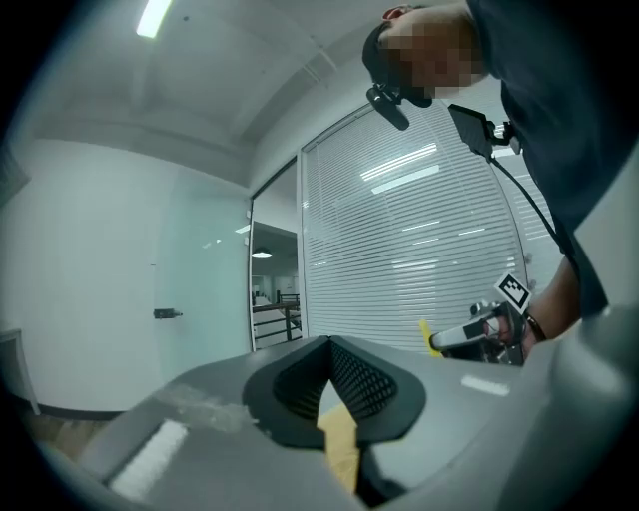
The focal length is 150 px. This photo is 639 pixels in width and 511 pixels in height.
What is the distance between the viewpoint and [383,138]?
0.71 m

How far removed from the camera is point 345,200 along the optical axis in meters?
0.84

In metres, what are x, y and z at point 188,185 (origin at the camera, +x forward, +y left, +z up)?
(1.133, 1.349, 0.727)

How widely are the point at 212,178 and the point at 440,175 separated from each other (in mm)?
2010

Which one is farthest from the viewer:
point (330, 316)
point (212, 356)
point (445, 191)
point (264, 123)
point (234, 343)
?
point (264, 123)

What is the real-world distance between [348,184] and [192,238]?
140.0cm

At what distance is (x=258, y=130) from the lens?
5.669 feet

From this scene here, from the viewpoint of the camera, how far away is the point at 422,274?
558mm

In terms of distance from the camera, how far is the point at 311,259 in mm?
940

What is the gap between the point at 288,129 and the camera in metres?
1.37

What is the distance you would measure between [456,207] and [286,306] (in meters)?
2.14

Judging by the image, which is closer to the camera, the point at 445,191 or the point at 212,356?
the point at 445,191

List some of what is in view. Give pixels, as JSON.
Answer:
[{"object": "knife", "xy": [426, 337]}]

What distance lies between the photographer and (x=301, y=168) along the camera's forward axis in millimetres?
1112

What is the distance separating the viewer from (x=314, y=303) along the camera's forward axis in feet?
2.90

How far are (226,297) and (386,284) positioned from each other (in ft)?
4.54

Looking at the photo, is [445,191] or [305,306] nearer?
[445,191]

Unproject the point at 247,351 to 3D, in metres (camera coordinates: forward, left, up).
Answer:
(1.301, 0.769, -0.975)
